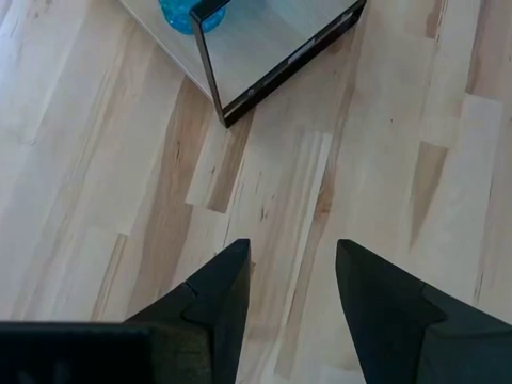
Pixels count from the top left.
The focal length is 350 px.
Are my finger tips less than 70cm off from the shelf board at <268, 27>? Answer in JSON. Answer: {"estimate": true}
